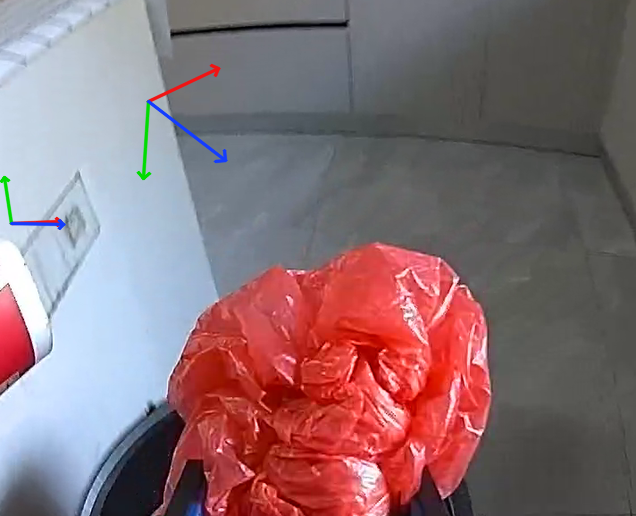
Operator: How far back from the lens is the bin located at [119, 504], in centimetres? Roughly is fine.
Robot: Around 31 centimetres.
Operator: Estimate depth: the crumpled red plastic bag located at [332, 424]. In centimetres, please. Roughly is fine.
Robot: Around 9 centimetres.
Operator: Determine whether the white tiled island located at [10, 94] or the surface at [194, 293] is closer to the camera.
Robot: The white tiled island located at [10, 94].
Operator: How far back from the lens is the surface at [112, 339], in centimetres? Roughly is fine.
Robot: Around 58 centimetres.
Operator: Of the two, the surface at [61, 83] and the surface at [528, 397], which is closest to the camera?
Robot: The surface at [61, 83].
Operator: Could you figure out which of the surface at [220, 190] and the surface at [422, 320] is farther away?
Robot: The surface at [220, 190].
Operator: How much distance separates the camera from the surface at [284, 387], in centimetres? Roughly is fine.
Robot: Around 10 centimetres.
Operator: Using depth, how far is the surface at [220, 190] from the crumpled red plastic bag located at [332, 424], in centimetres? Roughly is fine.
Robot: Around 164 centimetres.
